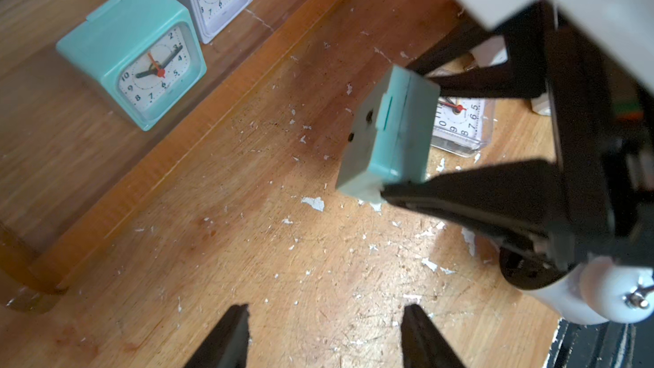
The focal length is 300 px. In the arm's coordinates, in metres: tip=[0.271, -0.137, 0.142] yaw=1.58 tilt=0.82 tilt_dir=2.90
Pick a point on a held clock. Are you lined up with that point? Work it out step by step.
Held clock: pixel (391, 122)
Going straight down, the gripper lands at: (276, 283)
Error right in the image: about 0.048 m
Error up in the image: about 0.081 m
Image right, in the arm's axes = (cos(yaw), sin(yaw)) = (cos(1.58), sin(1.58)) = (-0.009, 1.000)
Image up, in the arm's axes = (-sin(yaw), cos(yaw)) = (-1.000, -0.009)
Move = error right * image right + error up * image up = 0.048 * (-0.009, 1.000) + 0.081 * (-1.000, -0.009) = (-0.081, 0.047) m
Goal = tip + move = (0.271, -0.137) + (-0.081, 0.047) = (0.190, -0.090) m
Distance to move = sqrt((-0.081)^2 + 0.047^2) = 0.094 m
Lined up (within 0.02 m)? 0.094 >= 0.02, so no
